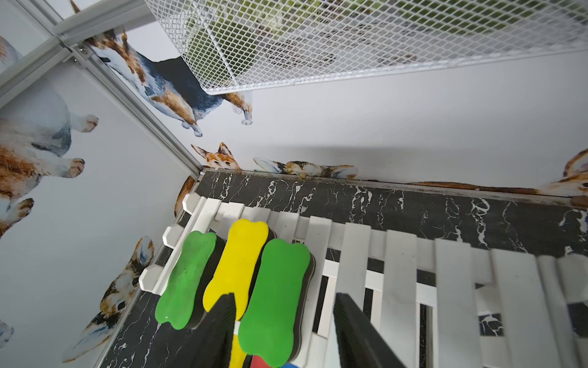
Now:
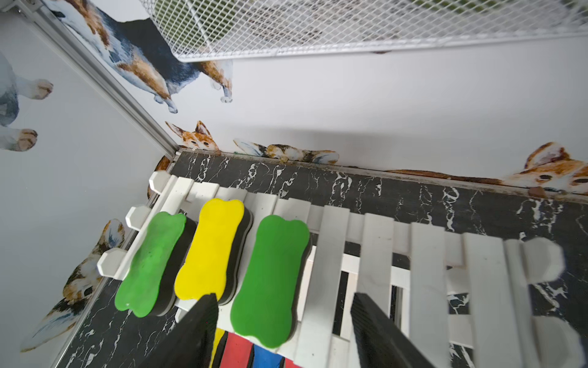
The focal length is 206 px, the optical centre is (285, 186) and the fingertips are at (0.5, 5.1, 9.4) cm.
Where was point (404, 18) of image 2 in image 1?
[416, 38]
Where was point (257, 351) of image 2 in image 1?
out of view
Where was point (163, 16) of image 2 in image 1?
[192, 54]
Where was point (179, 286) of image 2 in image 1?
[207, 300]
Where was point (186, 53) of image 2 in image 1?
[213, 87]
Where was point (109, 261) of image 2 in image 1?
[149, 277]
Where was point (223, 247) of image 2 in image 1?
[247, 264]
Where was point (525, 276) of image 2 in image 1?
[563, 295]
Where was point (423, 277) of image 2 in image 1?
[450, 295]
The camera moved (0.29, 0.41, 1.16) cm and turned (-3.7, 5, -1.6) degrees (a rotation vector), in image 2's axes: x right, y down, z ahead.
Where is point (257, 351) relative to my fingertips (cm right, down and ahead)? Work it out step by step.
In image 1: out of view, so can't triangulate
Estimated depth ~ 24.2 cm
Right of the camera ~ -3.2 cm
Down from the camera ~ 18.1 cm
From the fingertips = (right, down, depth) - fingertips = (-3.2, 18.1, 24.2) - (0.5, 5.1, 9.4) = (-3.7, 13.0, 14.8) cm
Between the fingers? no
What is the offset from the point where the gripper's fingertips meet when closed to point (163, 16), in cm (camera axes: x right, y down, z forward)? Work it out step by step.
In image 1: (192, 54)
Lens distortion: small
Without the rotation = (192, 54) rotated by (3.7, -5, 1.6) degrees = (169, 25)
Shift in y = 25 - 16 = 9 px, too small to triangulate
Estimated depth ~ 20.4 cm
Right of the camera ~ -12.0 cm
Down from the camera ~ -15.7 cm
From the fingertips = (right, down, depth) - fingertips = (-12.0, -15.7, 20.4) - (0.5, 5.1, 9.4) = (-12.5, -20.8, 11.0) cm
Between the fingers? no
